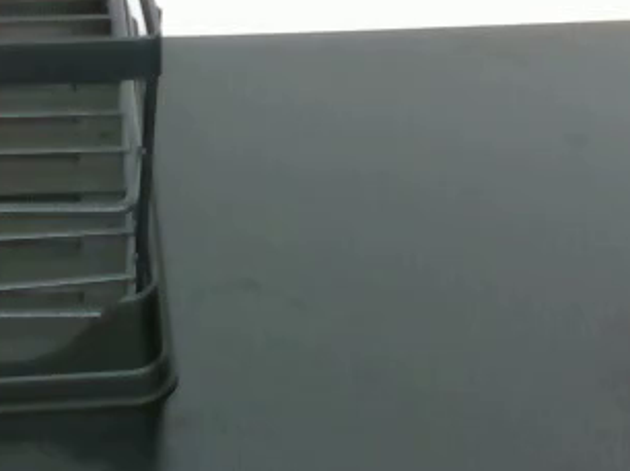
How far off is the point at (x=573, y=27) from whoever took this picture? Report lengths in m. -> 0.716 m
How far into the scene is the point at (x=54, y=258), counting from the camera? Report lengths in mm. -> 479 mm
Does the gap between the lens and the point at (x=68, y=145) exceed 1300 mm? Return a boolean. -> False
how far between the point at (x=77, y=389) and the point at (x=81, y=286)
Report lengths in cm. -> 5.1 cm
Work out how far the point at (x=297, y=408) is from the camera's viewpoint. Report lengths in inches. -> 17.2 in
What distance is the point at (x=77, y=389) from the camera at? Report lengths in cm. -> 42.4 cm
